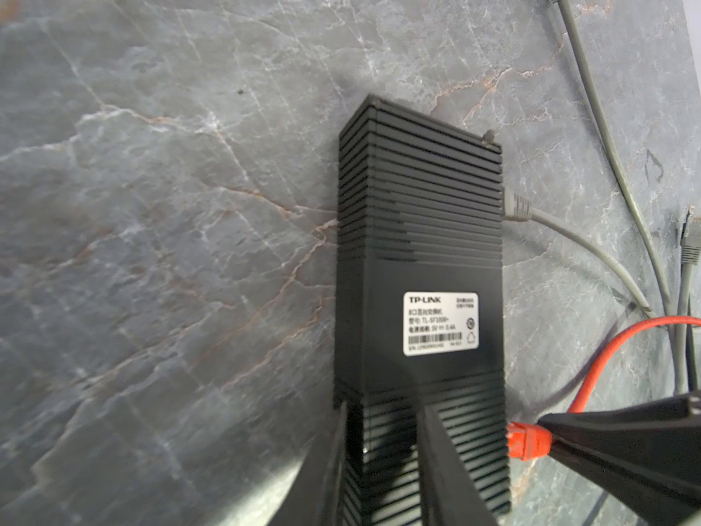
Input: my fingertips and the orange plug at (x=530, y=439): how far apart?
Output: About 9cm.
